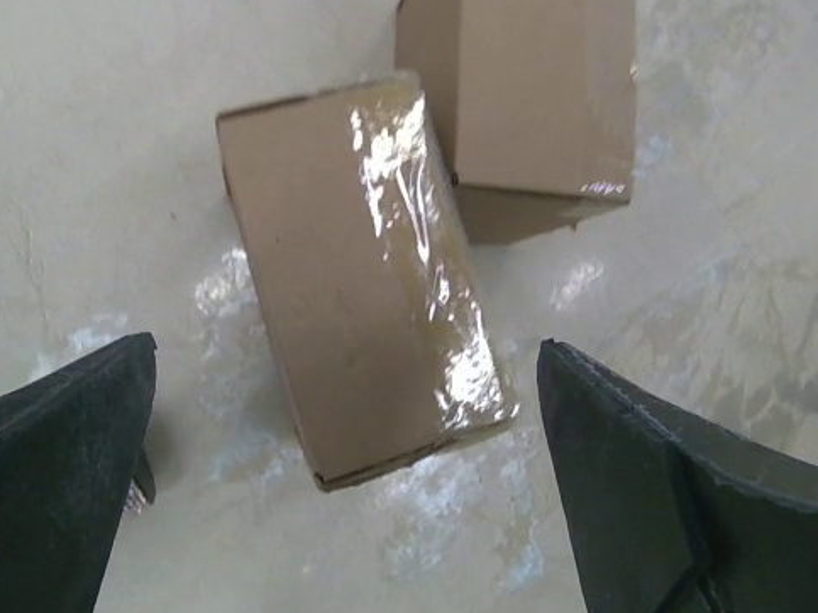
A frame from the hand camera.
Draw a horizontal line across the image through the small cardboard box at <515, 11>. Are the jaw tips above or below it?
In the image, the jaw tips are below the small cardboard box at <515, 11>.
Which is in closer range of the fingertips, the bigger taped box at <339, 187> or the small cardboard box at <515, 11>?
It would be the bigger taped box.
